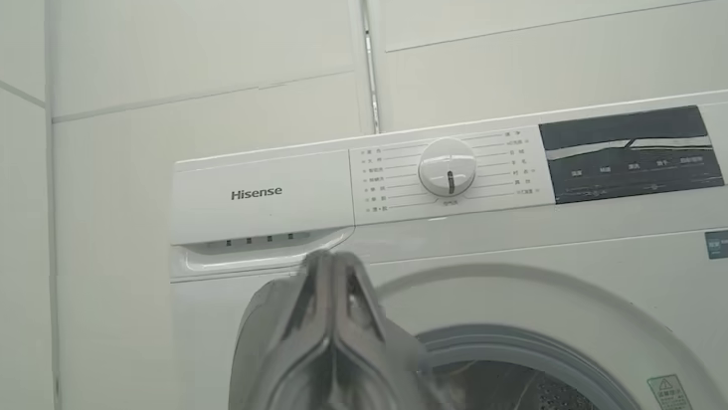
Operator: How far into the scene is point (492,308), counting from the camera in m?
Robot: 0.448 m
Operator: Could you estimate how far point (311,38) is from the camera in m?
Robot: 0.906 m
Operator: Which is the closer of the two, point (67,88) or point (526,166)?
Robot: point (526,166)
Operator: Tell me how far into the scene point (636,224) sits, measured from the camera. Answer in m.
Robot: 0.437 m
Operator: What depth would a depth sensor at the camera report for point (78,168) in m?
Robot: 0.924 m
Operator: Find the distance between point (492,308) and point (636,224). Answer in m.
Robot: 0.142 m
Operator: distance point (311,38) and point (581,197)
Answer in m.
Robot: 0.627 m
